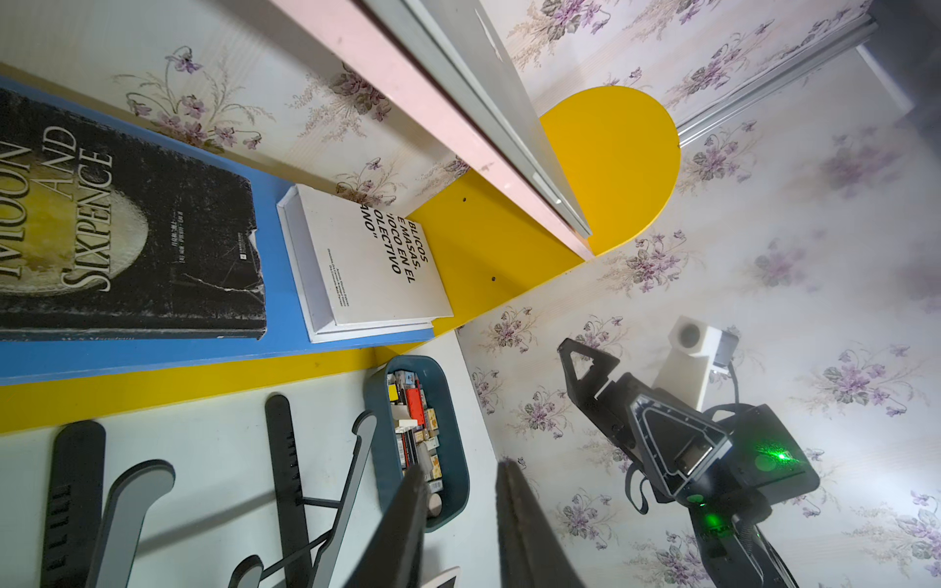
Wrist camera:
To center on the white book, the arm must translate left.
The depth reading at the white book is 39.8 cm.
